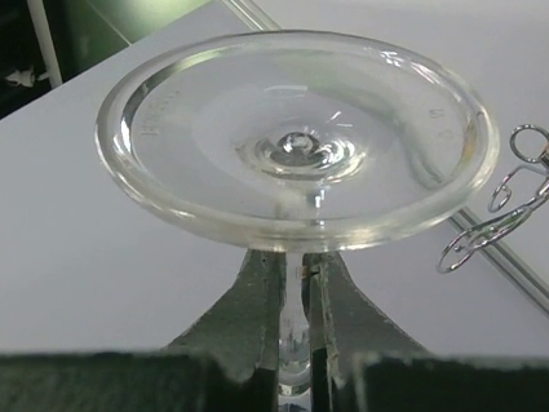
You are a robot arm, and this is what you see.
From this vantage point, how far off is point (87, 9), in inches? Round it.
82 in
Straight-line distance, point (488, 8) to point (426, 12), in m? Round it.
0.10 m
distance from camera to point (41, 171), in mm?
866 mm
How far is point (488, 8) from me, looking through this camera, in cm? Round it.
68 cm
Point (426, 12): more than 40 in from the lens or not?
No
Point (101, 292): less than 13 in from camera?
No
